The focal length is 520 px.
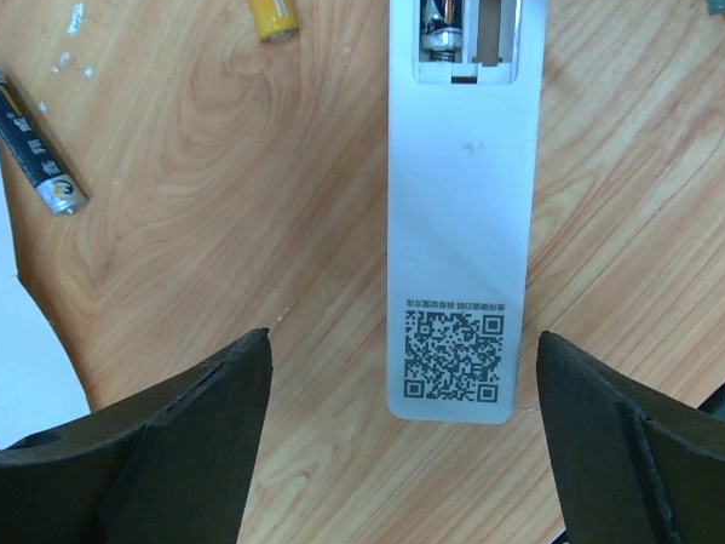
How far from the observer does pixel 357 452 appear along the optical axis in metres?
0.17

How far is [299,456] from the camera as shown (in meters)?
0.18

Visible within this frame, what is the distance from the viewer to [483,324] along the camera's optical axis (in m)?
0.13

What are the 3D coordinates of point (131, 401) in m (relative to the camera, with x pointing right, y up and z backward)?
(-0.041, -0.023, -0.097)

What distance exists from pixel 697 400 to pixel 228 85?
0.540 ft

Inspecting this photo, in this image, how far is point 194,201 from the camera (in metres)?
0.16

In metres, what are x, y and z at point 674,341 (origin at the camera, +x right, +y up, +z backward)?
(0.091, -0.020, -0.145)

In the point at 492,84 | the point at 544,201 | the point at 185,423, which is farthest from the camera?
the point at 544,201

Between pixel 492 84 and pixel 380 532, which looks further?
pixel 380 532

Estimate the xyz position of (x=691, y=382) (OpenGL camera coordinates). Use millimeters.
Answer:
(98, -33, -147)

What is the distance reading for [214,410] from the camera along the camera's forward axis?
10.6 cm

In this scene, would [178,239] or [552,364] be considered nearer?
[552,364]

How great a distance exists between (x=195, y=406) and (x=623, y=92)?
0.13 meters

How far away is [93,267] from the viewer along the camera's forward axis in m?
0.17

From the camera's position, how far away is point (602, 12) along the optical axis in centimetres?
12.7

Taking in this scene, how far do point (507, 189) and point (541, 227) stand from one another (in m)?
0.03

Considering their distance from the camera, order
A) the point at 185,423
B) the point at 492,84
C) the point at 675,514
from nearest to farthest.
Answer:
the point at 675,514, the point at 185,423, the point at 492,84

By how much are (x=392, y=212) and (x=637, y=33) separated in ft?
0.25

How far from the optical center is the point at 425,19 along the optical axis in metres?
0.12

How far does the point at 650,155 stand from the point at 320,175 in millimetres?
90

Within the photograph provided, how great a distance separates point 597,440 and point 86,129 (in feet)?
0.52

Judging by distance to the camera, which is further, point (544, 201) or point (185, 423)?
point (544, 201)

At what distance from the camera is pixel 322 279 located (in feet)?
0.52
